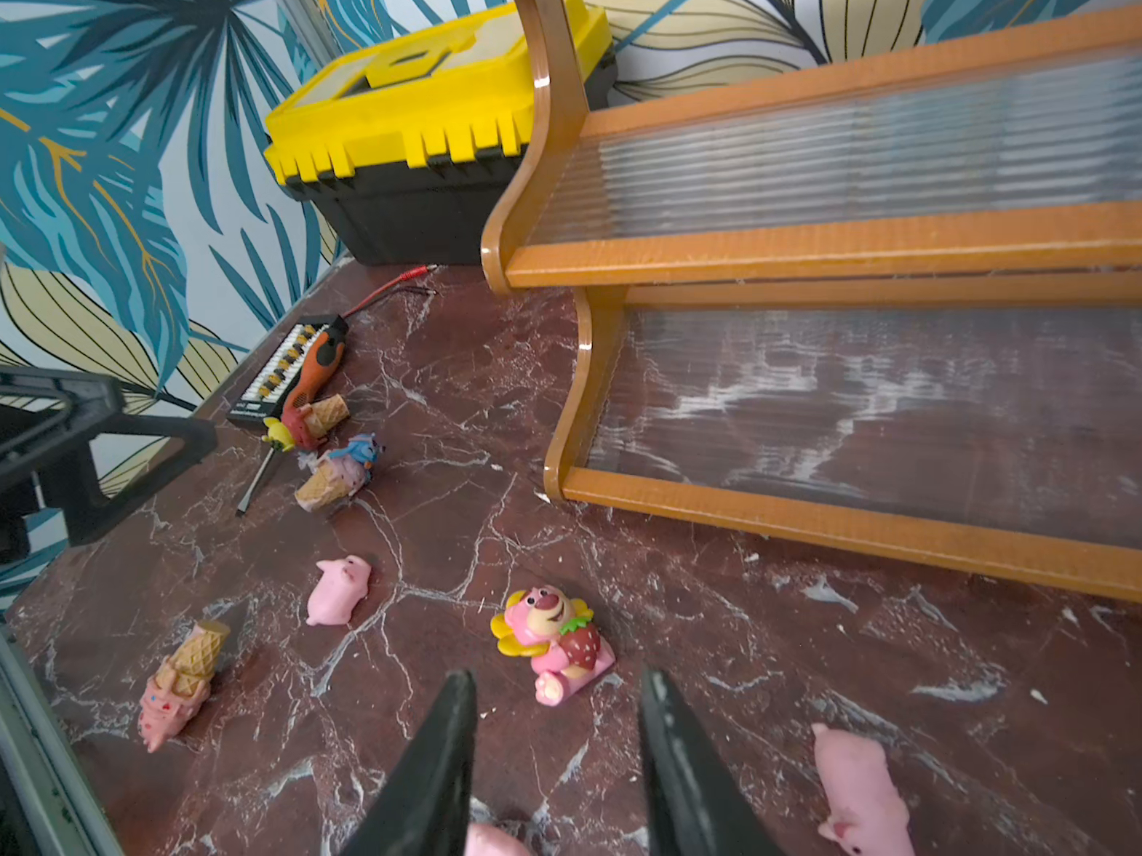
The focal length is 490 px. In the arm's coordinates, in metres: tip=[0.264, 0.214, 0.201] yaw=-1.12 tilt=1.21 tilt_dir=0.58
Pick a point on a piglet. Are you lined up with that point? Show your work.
Piglet: pixel (340, 590)
Spot straight below the gripper: (678, 804)
Gap right in the picture ~ -0.209 m
Gap up in the picture ~ 0.110 m
Picture right, in the arm's axes = (cos(yaw), sin(yaw)) = (cos(-1.12), sin(-1.12)) = (0.436, -0.900)
Picture up, in the arm's axes = (-sin(yaw), cos(yaw)) = (0.900, 0.436)
Move = gap right * picture right + gap up * picture up = -0.209 * (0.436, -0.900) + 0.110 * (0.900, 0.436) = (0.008, 0.236) m
Goal = tip + move = (0.264, 0.214) + (0.008, 0.236) = (0.272, 0.450) m
Distance to move = sqrt(0.008**2 + 0.236**2) = 0.236 m
Lined up (within 0.02 m)? 0.236 >= 0.02, so no
